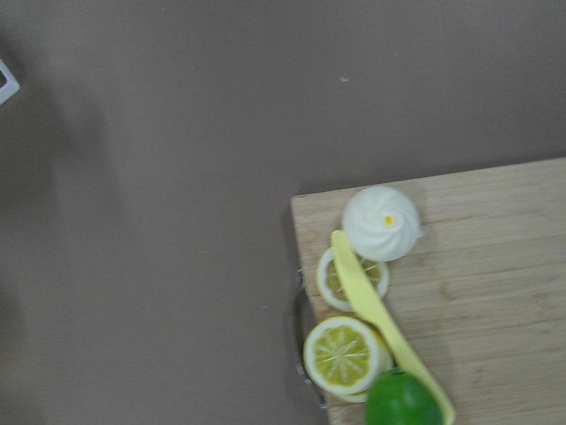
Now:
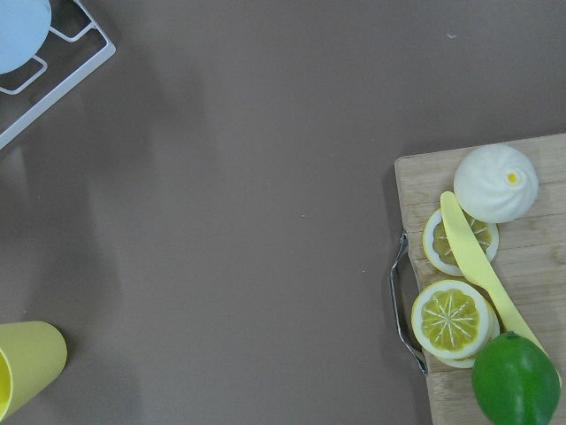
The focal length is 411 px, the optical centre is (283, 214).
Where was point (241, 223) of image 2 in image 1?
[144, 263]
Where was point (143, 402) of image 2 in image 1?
out of view
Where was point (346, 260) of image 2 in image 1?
[247, 298]
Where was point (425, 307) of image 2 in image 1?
[317, 344]
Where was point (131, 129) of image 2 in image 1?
[33, 170]
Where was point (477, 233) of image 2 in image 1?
[367, 270]
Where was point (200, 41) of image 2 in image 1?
[103, 82]
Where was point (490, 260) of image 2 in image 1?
[381, 296]
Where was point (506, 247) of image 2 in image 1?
[397, 283]
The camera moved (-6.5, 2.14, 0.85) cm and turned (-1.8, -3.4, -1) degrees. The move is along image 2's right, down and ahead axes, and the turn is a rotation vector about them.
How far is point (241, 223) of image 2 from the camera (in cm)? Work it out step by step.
Same point in image 1: (144, 263)
Lens distortion: small
With the camera's turn undone = (144, 263) rotated by (1.8, 3.4, 1) degrees = (170, 247)
Parallax in x = 170 - 241 = -71 px
Pixels from centre = 170 - 283 = -113 px
Depth = (focal length * move right - pixels from centre * move ahead) / parallax = (411 * (-6.5) - (-113) * 0.85) / (-71) = (-2671.5 - (-96.05)) / (-71) = -2575.45 / (-71) = 36.3 cm
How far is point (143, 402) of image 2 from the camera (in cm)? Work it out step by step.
Same point in image 1: out of view, so can't triangulate
Depth: about 35.8 cm
